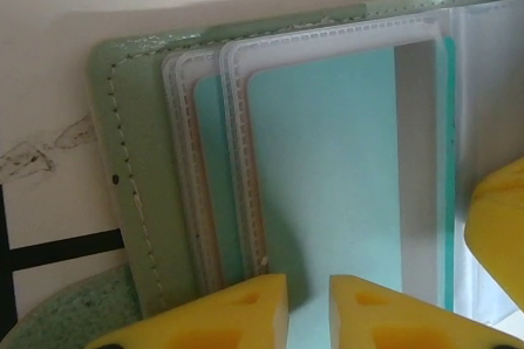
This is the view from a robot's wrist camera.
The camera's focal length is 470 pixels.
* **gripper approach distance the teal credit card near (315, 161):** 14 mm
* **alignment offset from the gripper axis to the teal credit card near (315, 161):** right: 2 mm; up: 23 mm
